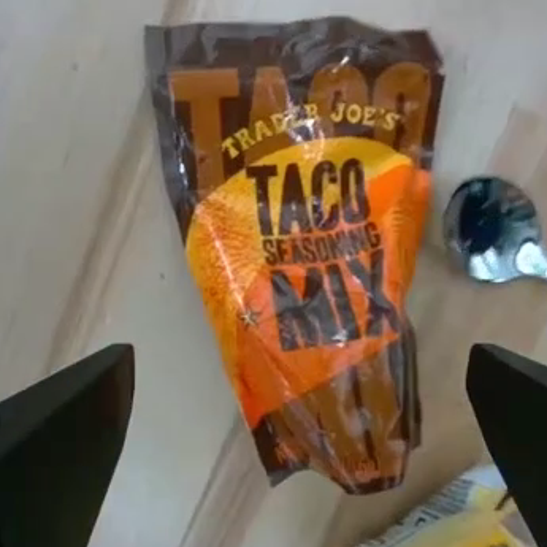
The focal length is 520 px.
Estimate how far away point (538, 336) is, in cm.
16.7
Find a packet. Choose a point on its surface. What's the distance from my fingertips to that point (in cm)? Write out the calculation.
Where the fingertips would meet: at (305, 364), depth ≈ 11.0 cm
Packet: at (297, 102), depth ≈ 13.1 cm
Forward = object depth − fingertip depth = 13.1 − 11.0 = 2.1 cm
Right of the fingertips ≈ 0.0 cm
Down from the fingertips ≈ -6.3 cm
Straight-line distance = √(forward² + right² + down²) = √(2.1² + 0.0² + (-6.3)²) = 6.6 cm
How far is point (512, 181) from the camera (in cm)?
15.4
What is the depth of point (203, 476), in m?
0.154
